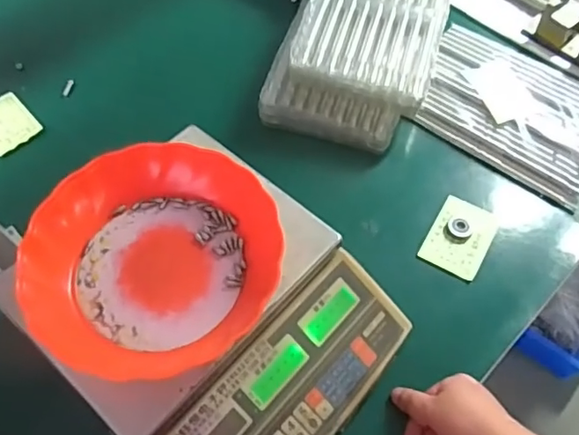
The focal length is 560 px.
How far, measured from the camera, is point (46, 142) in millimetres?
707

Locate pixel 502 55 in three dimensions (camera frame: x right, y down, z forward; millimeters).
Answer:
(293, -223, 771)

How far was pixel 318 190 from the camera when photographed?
2.202 ft

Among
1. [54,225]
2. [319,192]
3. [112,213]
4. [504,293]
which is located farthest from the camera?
[319,192]

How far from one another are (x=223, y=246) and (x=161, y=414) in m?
0.148

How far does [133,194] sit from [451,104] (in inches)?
16.60

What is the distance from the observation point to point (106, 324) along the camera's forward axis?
18.47 inches

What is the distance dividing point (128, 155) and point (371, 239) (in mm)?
287

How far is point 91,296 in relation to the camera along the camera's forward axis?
482 mm

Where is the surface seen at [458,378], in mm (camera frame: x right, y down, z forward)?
(156, 149, 519)

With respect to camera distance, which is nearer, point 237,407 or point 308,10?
point 237,407

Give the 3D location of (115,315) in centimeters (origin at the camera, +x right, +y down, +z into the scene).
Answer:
(-14.8, 8.3, 47.4)

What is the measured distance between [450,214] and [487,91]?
0.608ft

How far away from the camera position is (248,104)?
28.92 inches

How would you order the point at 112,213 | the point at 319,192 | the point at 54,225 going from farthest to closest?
the point at 319,192
the point at 112,213
the point at 54,225

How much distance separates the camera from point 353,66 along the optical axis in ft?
2.218

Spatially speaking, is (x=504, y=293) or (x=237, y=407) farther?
(x=504, y=293)

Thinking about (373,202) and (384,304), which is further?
(373,202)

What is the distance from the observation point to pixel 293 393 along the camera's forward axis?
19.38 inches

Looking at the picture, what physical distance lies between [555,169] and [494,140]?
78 millimetres

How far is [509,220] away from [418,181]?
112 mm

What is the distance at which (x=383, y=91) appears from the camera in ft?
2.188

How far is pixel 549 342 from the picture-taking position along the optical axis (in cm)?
123.5
